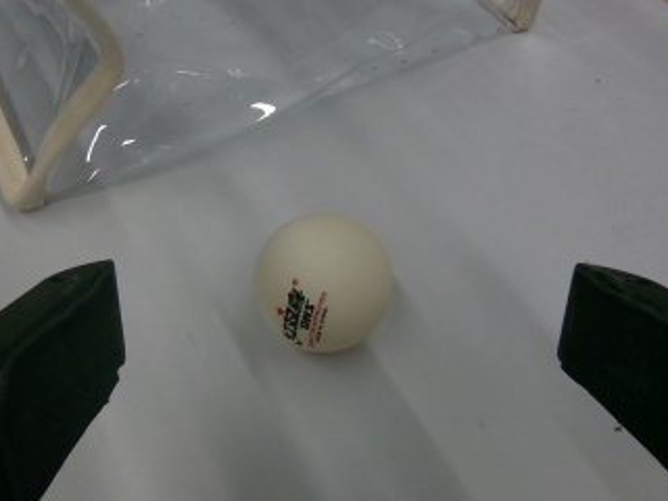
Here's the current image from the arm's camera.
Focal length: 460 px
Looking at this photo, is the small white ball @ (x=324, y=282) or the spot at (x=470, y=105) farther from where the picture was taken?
the spot at (x=470, y=105)

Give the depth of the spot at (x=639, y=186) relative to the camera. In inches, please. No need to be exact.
7 inches

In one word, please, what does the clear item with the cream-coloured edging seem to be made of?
Plastic

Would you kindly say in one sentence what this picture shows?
The picture shows a printed off-white ball, which looks like a table tennis ball, sitting on a pale surface between the two dark fingers of a gripper.

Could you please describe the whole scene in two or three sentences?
A small off-white ball with black and red printing rests on a plain, pale surface between two dark gripper fingers. Behind it, at the top of the view, lies a clear, shiny sheet or bag with cream-coloured edging.

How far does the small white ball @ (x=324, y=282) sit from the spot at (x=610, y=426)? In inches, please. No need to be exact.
4 inches

